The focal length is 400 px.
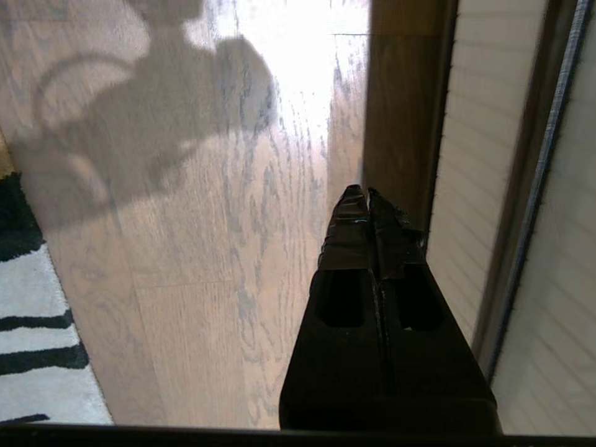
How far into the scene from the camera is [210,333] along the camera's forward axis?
1.974 ft

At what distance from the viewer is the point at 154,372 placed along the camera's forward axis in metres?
0.622

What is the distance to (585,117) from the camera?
20.2 cm

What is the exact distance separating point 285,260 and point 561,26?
16.68 inches

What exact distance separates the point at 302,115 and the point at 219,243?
19.8 cm

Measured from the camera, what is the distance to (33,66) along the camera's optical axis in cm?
42.7

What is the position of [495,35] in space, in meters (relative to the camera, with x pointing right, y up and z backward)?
(0.143, 0.136, -0.280)

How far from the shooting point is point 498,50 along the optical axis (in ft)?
0.909

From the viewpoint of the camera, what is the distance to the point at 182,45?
1.419ft

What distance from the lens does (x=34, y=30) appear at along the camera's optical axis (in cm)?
41.4

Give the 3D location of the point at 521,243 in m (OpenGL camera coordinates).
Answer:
(0.149, -0.014, -0.257)

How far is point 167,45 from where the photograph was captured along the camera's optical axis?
431 millimetres

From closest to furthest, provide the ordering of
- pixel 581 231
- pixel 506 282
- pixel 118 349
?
1. pixel 581 231
2. pixel 506 282
3. pixel 118 349

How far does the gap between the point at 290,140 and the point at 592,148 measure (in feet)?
1.105

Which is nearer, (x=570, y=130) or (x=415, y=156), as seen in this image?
(x=570, y=130)

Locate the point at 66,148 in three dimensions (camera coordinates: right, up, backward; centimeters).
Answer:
(-25.7, 8.3, -46.5)

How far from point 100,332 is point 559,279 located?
565 millimetres

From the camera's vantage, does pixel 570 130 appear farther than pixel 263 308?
No

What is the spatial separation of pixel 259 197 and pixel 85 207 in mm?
206

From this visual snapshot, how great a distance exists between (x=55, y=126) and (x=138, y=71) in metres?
0.110

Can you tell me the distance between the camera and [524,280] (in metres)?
0.263

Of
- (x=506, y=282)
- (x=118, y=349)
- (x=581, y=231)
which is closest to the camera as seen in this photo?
(x=581, y=231)

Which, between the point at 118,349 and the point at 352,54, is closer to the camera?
the point at 352,54
